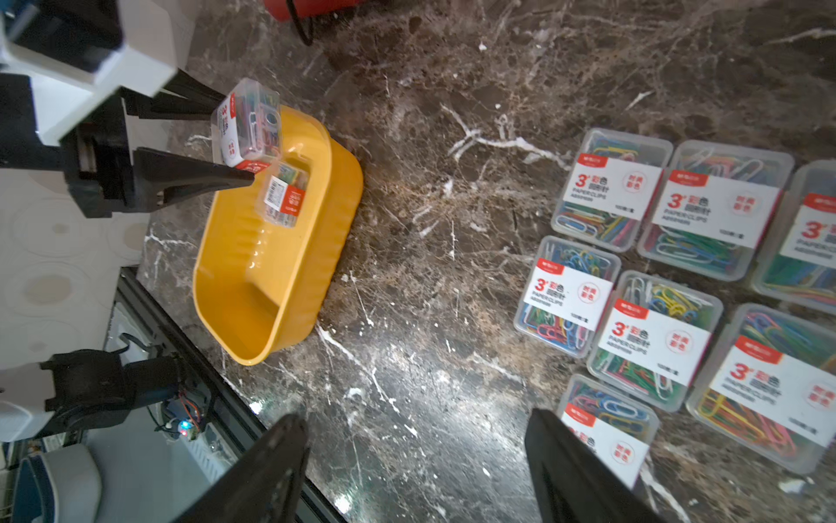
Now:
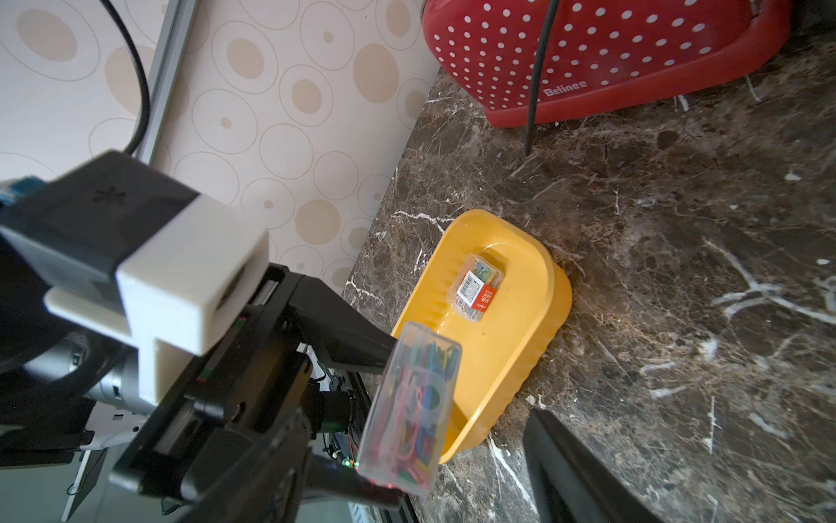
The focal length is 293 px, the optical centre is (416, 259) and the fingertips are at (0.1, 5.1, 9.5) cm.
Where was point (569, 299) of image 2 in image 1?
[360, 179]
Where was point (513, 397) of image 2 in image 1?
[329, 280]
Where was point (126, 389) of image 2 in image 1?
out of view
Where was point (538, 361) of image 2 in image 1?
[345, 242]
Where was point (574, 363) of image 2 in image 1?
[371, 234]
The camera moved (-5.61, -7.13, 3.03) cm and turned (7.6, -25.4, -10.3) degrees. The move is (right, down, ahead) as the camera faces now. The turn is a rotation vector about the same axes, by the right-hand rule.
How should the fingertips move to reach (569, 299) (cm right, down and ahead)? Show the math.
Same point in image 1: (360, 179)
Lens distortion: small, but non-square pixels can throw off triangulation
Estimated depth ≈ 27.7 cm
Right of the camera ≈ 14.5 cm
Down from the camera ≈ 3.5 cm
Offset = (right, down, depth) - fingertips = (14.5, 3.5, 27.7) - (0.1, 5.1, 9.5) = (14.4, -1.6, 18.2) cm
Between the fingers? no
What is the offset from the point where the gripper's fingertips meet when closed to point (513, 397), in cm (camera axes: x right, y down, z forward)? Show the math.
Same point in image 1: (329, 280)
Lens distortion: small, but non-square pixels can throw off triangulation
Estimated depth ≈ 30.2 cm
Right of the camera ≈ 10.0 cm
Down from the camera ≈ 13.2 cm
Offset = (right, down, depth) - fingertips = (10.0, 13.2, 30.2) - (0.1, 5.1, 9.5) = (9.9, 8.1, 20.7) cm
Between the fingers? no
